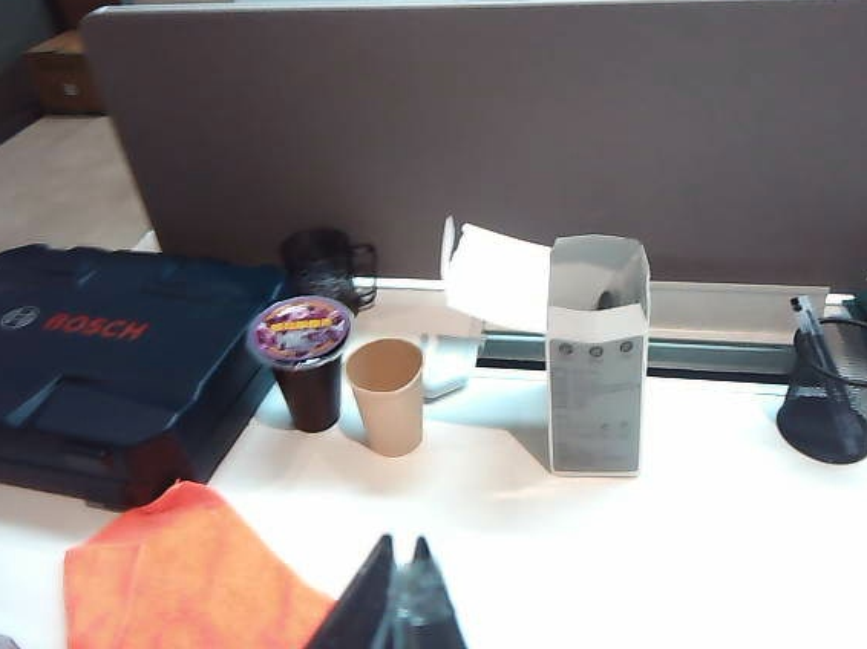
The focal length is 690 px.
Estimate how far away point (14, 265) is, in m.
0.823
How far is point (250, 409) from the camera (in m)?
0.708
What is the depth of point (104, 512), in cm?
62.5
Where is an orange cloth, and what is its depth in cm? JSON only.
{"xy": [189, 573], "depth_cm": 56.1}
